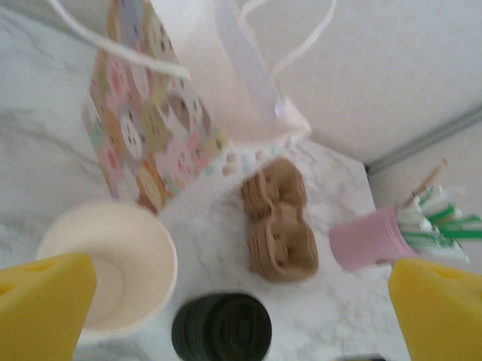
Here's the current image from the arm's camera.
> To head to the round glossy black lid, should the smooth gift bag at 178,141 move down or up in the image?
Down.
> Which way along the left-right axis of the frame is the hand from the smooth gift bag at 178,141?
Right.
